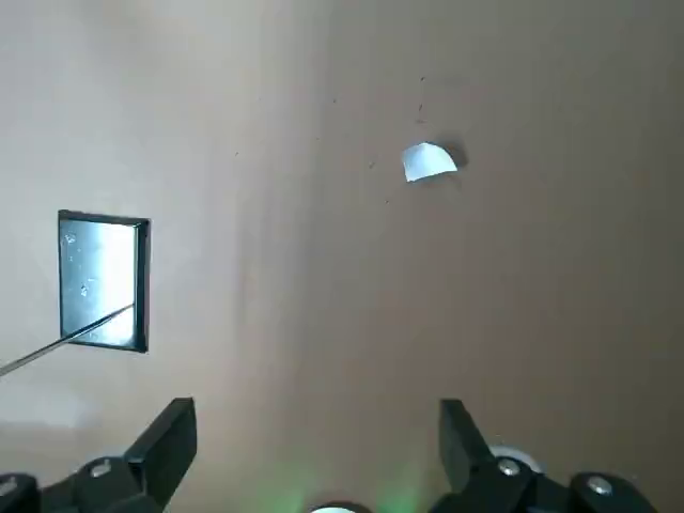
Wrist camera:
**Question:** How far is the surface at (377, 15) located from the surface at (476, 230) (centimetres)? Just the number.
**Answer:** 32.0

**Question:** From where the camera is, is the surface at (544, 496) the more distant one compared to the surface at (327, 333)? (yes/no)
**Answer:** no

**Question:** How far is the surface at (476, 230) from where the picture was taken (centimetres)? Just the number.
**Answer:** 59.1

